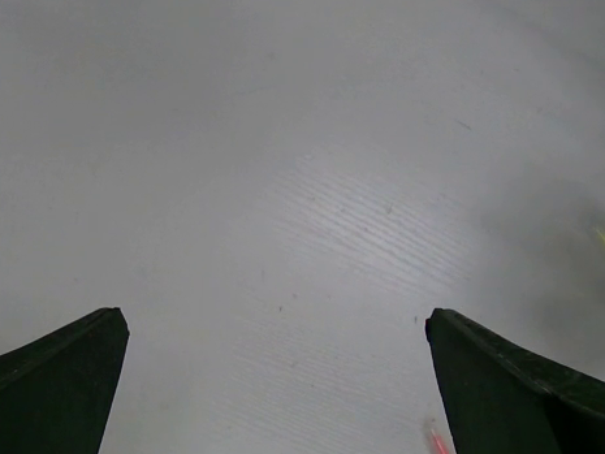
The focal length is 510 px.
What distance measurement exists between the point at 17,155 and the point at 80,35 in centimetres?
8.5

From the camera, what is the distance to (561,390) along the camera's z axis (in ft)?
0.28

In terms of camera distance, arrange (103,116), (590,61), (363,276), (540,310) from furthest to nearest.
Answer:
1. (590,61)
2. (540,310)
3. (363,276)
4. (103,116)

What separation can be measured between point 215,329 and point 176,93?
0.15 metres

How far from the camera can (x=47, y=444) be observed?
10.0cm

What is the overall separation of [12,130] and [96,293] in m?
0.11

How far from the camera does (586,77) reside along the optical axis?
0.41 meters

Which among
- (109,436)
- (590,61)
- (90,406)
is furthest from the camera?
(590,61)

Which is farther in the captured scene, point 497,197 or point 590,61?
point 590,61

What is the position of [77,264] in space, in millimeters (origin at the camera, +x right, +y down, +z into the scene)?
(-138, 23, 308)

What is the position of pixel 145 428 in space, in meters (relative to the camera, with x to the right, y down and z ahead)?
(-0.098, 0.125, 0.306)

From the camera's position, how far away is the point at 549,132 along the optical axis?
40.1 cm

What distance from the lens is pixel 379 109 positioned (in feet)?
1.21

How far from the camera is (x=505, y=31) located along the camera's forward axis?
40.1 cm

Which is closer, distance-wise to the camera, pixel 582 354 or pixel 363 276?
pixel 363 276

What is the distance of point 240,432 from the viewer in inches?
12.56

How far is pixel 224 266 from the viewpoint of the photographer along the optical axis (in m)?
0.33

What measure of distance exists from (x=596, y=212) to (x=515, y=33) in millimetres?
153

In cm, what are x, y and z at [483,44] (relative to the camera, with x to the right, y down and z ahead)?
(13.7, -13.7, 39.5)

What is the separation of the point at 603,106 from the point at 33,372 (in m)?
0.45

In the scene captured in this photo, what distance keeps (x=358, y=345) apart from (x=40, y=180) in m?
0.23

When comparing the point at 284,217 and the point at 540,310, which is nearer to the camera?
the point at 284,217

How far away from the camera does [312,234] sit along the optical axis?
34.6cm
